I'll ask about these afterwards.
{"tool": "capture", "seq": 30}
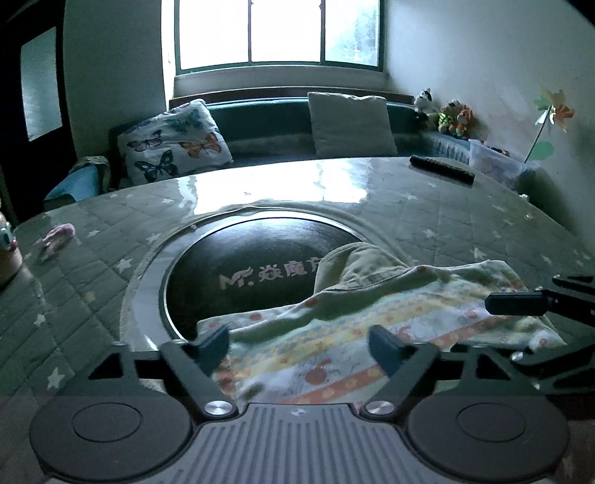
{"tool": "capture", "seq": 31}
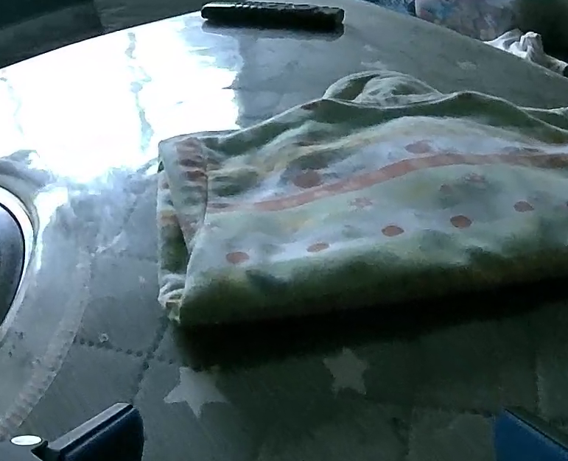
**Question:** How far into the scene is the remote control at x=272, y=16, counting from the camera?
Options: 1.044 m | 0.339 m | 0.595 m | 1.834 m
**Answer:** 0.595 m

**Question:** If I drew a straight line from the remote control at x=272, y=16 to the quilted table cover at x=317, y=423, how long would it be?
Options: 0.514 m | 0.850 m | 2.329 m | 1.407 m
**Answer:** 0.514 m

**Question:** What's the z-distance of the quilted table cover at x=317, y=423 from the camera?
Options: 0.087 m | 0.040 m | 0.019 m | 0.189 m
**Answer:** 0.189 m

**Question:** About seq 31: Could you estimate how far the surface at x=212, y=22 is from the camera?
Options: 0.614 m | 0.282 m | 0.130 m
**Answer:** 0.614 m

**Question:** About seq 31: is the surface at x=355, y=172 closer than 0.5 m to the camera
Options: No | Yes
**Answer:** Yes

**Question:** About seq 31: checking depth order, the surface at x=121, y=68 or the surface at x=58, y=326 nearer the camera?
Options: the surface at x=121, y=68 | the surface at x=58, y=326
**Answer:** the surface at x=58, y=326

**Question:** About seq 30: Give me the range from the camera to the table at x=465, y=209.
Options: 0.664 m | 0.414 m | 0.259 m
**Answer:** 0.414 m

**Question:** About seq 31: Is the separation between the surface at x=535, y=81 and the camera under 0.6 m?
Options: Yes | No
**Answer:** Yes

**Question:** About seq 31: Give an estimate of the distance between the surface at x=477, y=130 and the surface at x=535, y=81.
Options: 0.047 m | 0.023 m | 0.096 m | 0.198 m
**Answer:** 0.198 m

